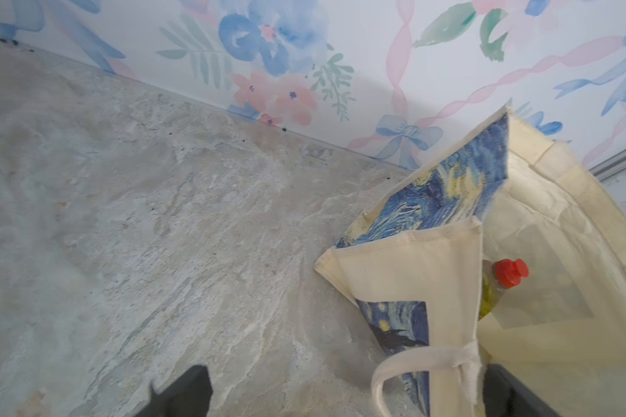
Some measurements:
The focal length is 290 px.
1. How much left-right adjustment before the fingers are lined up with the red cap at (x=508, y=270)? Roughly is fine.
Maybe 18 cm to the right.
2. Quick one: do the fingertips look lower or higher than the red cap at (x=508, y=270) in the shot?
The fingertips are lower in the shot.
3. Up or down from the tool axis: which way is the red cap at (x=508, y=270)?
Move down.
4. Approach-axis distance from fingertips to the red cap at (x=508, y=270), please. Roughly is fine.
About 20 cm along the axis.
